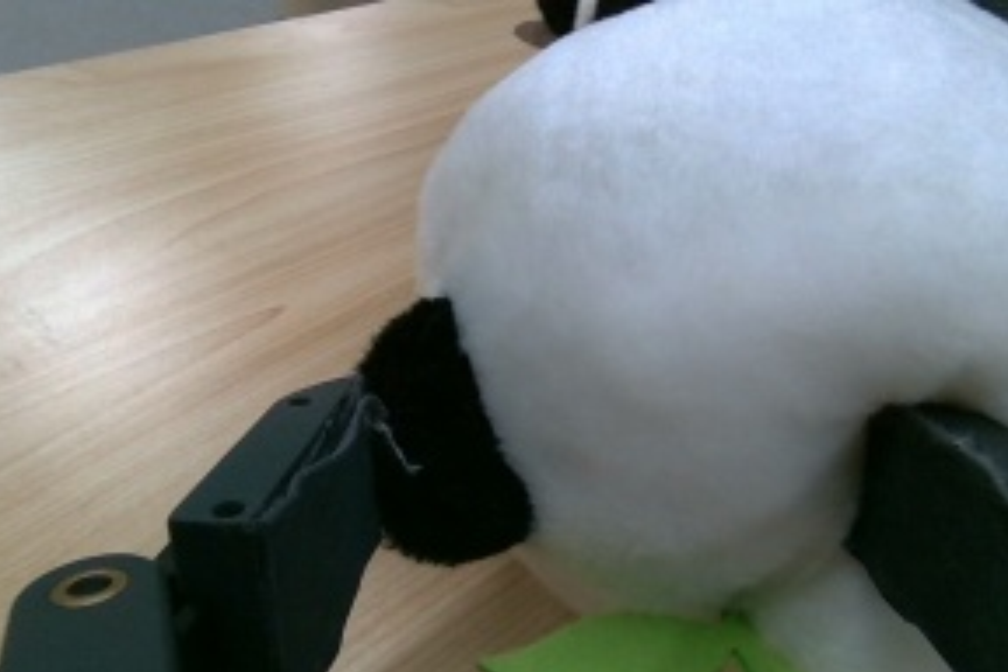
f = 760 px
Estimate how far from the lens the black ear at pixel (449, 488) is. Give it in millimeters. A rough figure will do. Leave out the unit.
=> 103
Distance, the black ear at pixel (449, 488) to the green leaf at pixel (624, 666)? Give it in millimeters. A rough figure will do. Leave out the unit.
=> 38
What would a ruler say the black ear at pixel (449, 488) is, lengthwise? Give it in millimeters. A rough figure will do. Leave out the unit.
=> 36
